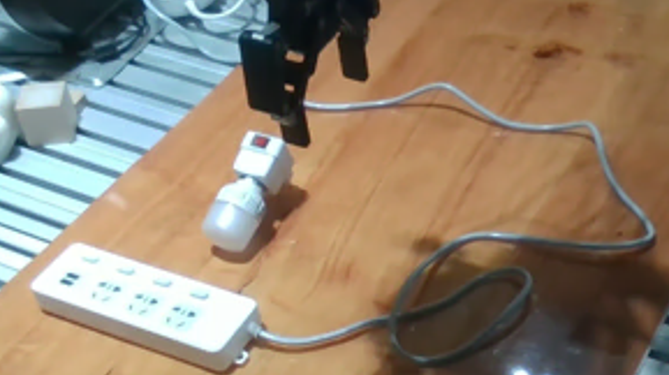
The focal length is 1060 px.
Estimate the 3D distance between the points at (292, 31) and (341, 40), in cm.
10.2
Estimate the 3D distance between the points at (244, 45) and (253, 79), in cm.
2.6
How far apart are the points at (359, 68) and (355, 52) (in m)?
0.015
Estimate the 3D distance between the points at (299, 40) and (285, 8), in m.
0.028
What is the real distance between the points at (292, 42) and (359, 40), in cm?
9.8
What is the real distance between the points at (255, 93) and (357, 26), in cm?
10.5
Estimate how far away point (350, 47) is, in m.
0.839
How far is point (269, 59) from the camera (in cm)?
72.5
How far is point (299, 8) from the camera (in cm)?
73.9
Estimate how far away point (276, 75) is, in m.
0.736
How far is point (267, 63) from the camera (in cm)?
72.8
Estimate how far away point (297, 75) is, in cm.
76.3
